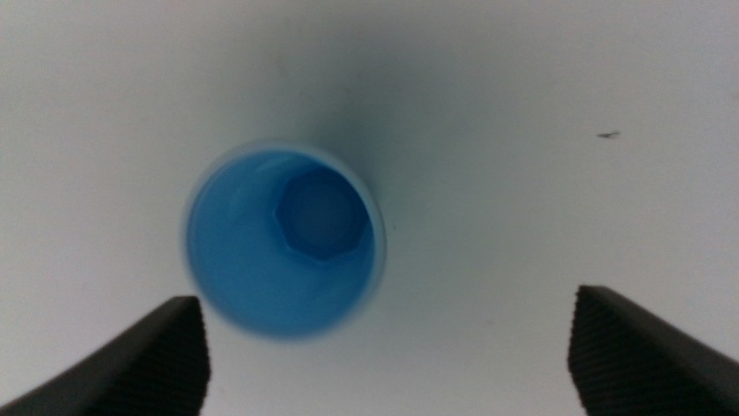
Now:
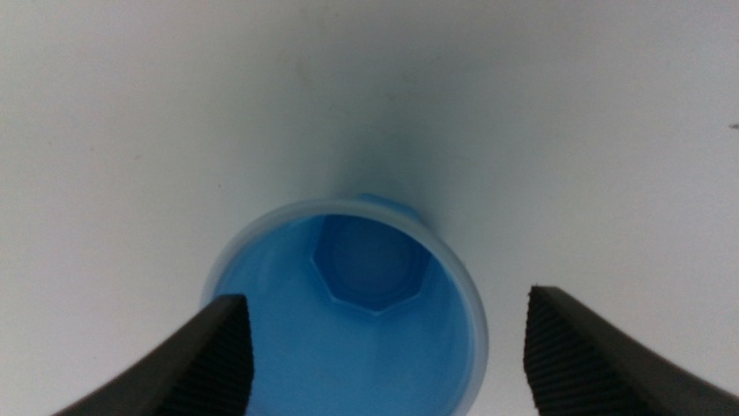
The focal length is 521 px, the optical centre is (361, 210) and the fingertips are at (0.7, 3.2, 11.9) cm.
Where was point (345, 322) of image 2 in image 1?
[295, 266]
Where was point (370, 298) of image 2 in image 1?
[317, 250]
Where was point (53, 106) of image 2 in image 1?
[79, 75]
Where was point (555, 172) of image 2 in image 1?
[466, 160]
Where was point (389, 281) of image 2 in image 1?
[334, 236]
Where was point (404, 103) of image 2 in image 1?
[357, 96]
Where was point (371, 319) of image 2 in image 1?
[315, 266]
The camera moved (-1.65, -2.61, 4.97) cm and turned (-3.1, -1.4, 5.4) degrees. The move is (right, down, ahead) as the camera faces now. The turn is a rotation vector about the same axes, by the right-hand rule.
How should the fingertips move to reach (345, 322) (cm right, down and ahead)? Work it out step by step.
Match in image 1: (295, 266)
Lens distortion: small
With the camera's turn undone = (295, 266) rotated by (3.1, 1.4, -5.4) degrees = (312, 243)
Disparity in y = 243 - 322 = -79 px
Pixels from centre = 243 - 210 = 33 px
Depth = (focal length * move down - pixels from centre * move ahead) / disparity = (521 * (-2.61) - 33 * 4.97) / (-79) = (-1359.81 - 164.01) / (-79) = -1523.82 / (-79) = 19.3 cm
Right of the camera = (x - centre x) * depth / focal length = (345 - 361) * 19.3 / 521 = -0.6 cm
Down from the camera = (y - centre y) * depth / focal length = (322 - 210) * 19.3 / 521 = 4.1 cm
Offset = (right, down, depth) - fingertips = (-0.6, 4.1, 19.3) - (0.7, 3.2, 11.9) = (-1.3, 0.9, 7.4) cm
Between the fingers? no
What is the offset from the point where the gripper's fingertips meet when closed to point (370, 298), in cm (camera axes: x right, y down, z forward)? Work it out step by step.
Match in image 1: (317, 250)
Lens distortion: small
With the camera's turn undone = (317, 250) rotated by (3.1, 1.4, -5.4) degrees = (333, 225)
Disparity in y = 225 - 298 = -73 px
Pixels from centre = 225 - 210 = 15 px
Depth = (focal length * move down - pixels from centre * move ahead) / disparity = (521 * (-2.61) - 15 * 4.97) / (-73) = (-1359.81 - 74.55) / (-73) = -1434.36 / (-73) = 19.6 cm
Right of the camera = (x - centre x) * depth / focal length = (370 - 361) * 19.6 / 521 = 0.3 cm
Down from the camera = (y - centre y) * depth / focal length = (298 - 210) * 19.6 / 521 = 3.3 cm
Offset = (right, down, depth) - fingertips = (0.3, 3.3, 19.6) - (0.7, 3.2, 11.9) = (-0.4, 0.1, 7.7) cm
Between the fingers? no
